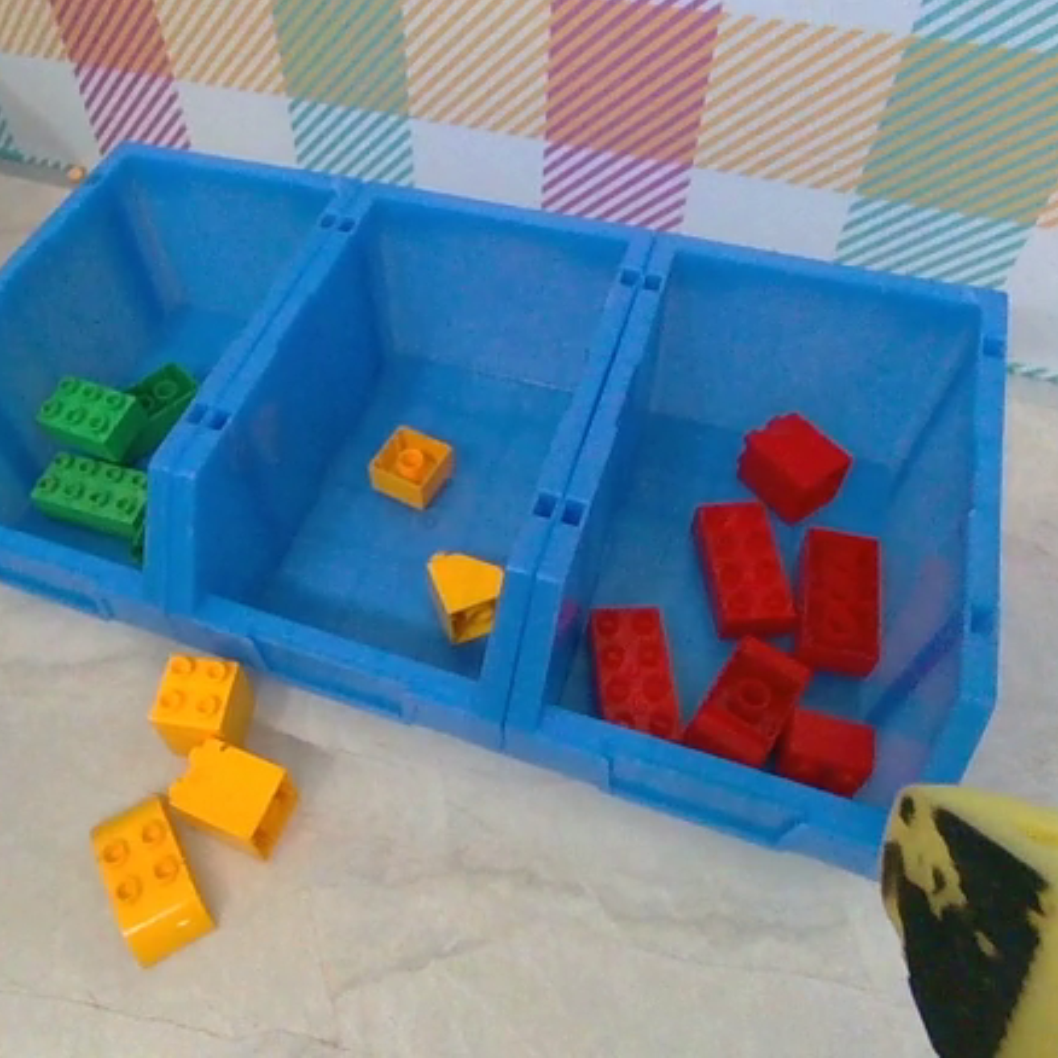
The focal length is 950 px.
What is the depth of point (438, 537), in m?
0.487
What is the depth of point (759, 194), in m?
0.533
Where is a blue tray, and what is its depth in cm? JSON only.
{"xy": [593, 363], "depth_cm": 40.3}
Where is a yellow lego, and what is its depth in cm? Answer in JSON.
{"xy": [233, 793], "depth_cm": 38.5}
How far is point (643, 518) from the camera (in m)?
0.483
